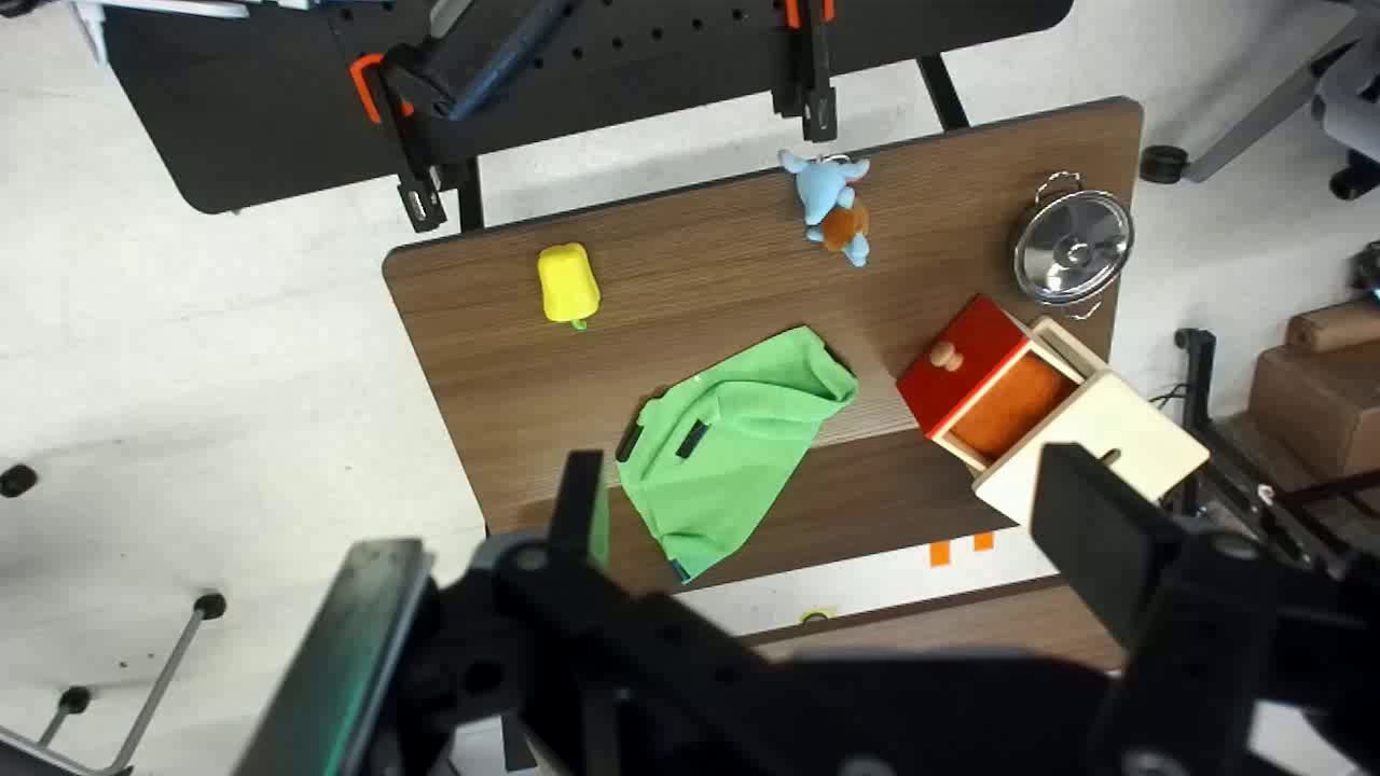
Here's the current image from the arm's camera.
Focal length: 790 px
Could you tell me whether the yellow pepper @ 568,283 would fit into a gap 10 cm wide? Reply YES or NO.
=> YES.
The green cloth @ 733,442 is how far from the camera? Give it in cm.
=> 77.7 cm.
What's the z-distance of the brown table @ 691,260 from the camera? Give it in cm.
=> 67.4 cm.
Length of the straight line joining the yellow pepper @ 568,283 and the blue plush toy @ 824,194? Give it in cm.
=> 21.5 cm.
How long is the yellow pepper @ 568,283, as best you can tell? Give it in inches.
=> 2.8 in.
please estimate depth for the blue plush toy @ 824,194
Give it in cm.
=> 61.3 cm.
